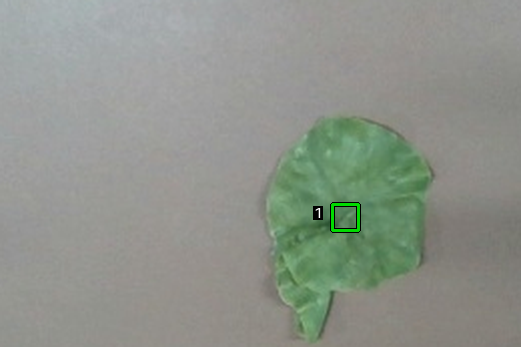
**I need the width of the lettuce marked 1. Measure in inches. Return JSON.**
{"estimate_in": 4.7}

